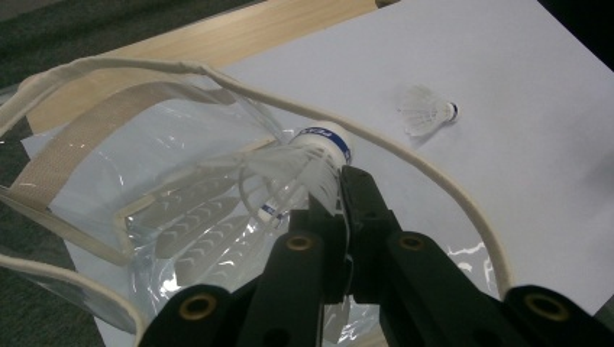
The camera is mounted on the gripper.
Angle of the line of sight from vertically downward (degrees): 22
